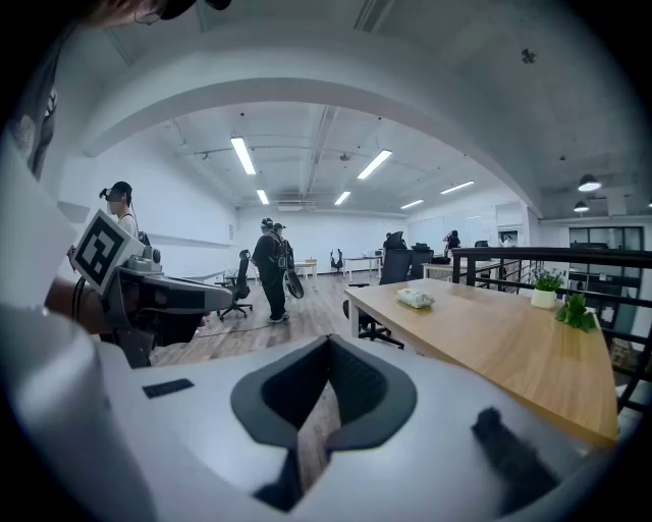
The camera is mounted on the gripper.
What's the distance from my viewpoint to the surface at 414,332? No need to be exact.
17 inches

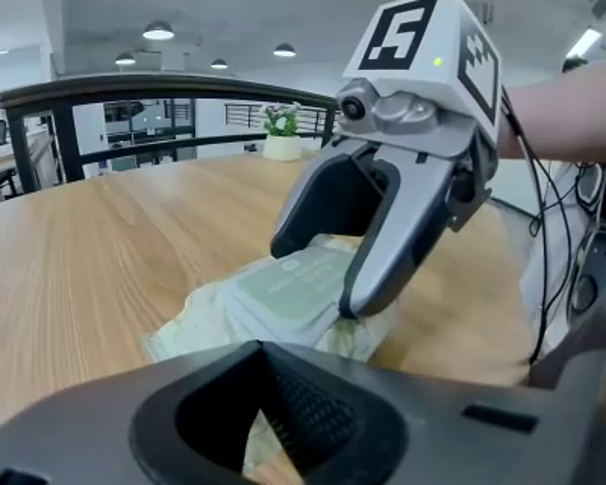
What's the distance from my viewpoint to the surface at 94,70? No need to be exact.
123 inches

